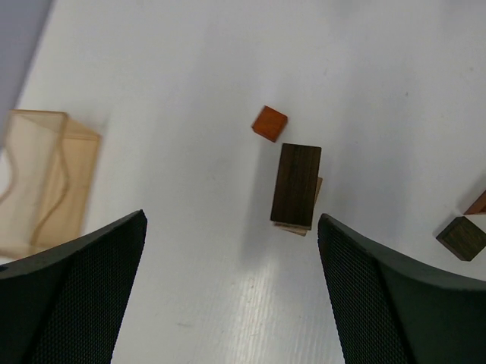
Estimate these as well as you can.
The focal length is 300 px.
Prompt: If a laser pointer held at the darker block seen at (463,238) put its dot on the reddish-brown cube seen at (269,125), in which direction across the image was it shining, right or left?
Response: Left.

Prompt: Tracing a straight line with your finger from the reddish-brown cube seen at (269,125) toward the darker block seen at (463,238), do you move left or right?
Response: Right.

